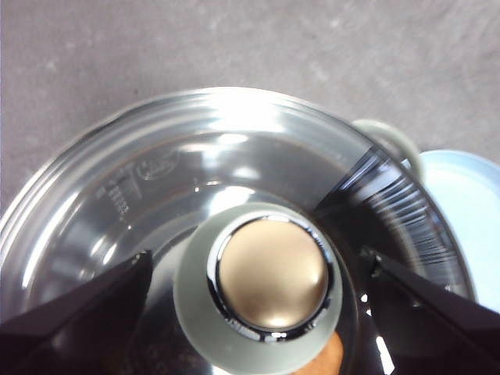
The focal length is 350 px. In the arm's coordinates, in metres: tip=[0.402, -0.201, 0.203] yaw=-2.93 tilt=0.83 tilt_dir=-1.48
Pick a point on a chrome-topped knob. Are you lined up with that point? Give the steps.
Chrome-topped knob: at (269, 273)
Where the gripper would land if lowered vertically: (255, 259)
Offset right in the picture ≈ 0.004 m
Offset up in the picture ≈ -0.006 m
Picture right, in the arm's axes = (cos(yaw), sin(yaw)) = (cos(-2.93), sin(-2.93)) = (-0.978, -0.210)
Picture up, in the arm's axes = (-sin(yaw), cos(yaw)) = (0.210, -0.978)
Move = offset right × picture right + offset up × picture up = 0.004 × (-0.978, -0.210) + (-0.006) × (0.210, -0.978) = (-0.005, 0.005) m
Goal = tip + move = (0.402, -0.201) + (-0.005, 0.005) = (0.397, -0.196) m
Distance to move = √((-0.005)² + 0.005²) = 0.007 m
Lined up (within 0.02 m)? 0.007 < 0.02, so yes
